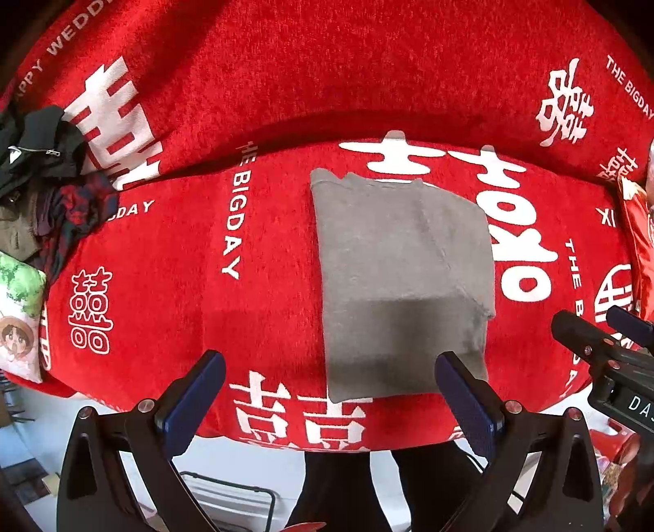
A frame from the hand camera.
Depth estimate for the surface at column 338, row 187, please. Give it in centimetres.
I'd estimate 33.7 centimetres.

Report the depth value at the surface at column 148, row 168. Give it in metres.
0.397 metres or so.

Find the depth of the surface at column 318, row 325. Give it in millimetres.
It's roughly 337 millimetres from the lens.

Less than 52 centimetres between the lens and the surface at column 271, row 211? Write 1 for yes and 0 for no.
1

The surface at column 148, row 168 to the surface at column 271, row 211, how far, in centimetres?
About 31.1 centimetres apart.

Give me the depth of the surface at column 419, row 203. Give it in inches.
Roughly 12.8 inches from the viewpoint.

